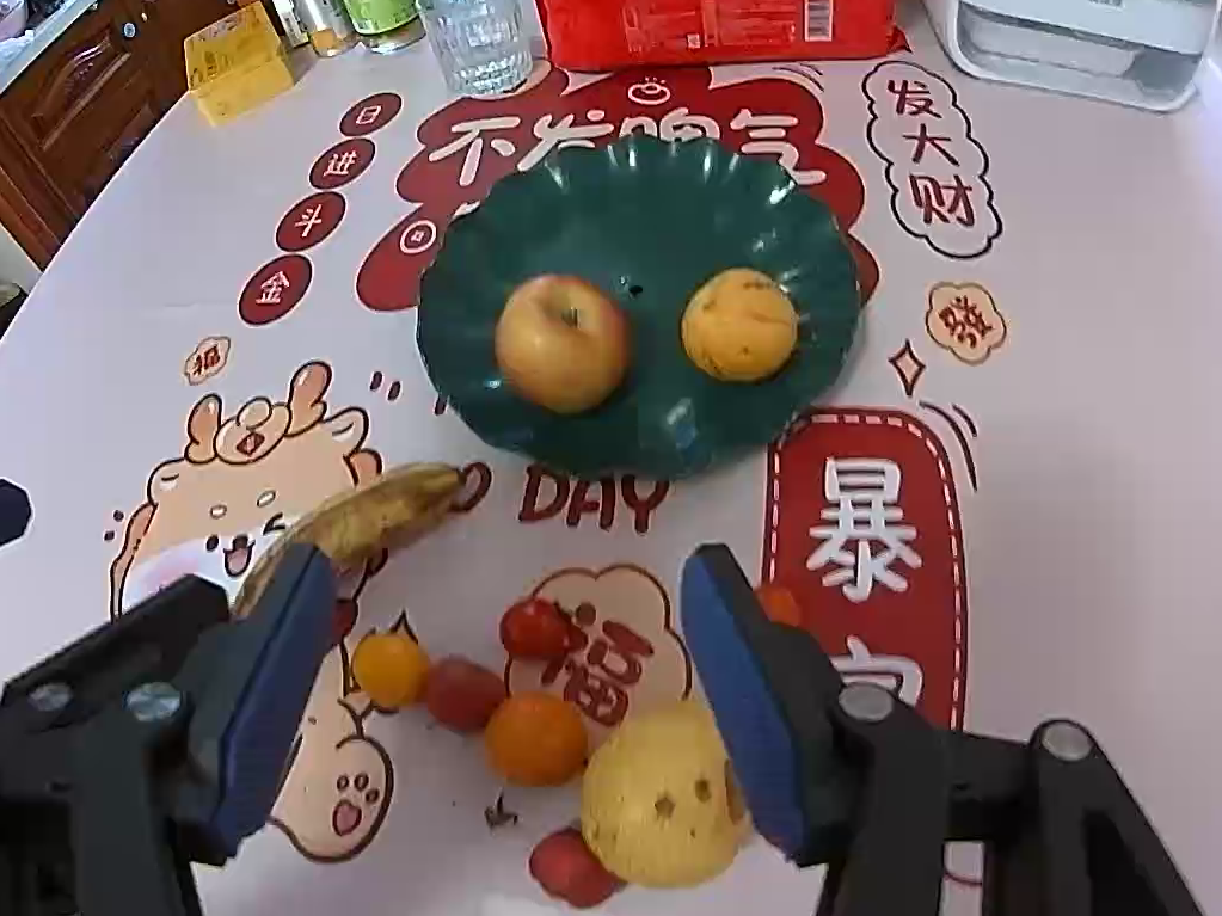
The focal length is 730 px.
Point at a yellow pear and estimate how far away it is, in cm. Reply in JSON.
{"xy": [661, 800], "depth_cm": 19.3}
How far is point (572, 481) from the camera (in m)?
0.35
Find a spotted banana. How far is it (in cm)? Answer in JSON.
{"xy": [386, 508], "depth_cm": 32.8}
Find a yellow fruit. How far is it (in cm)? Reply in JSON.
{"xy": [741, 325], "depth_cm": 31.7}
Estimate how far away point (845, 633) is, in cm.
27.1
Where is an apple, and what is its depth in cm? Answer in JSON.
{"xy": [562, 343], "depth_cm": 32.7}
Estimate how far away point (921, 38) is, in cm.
50.1
